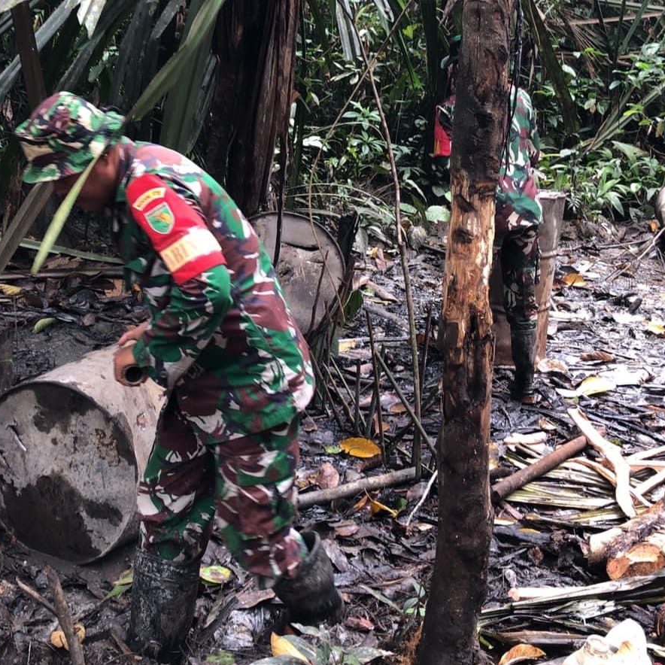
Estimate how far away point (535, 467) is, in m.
3.564
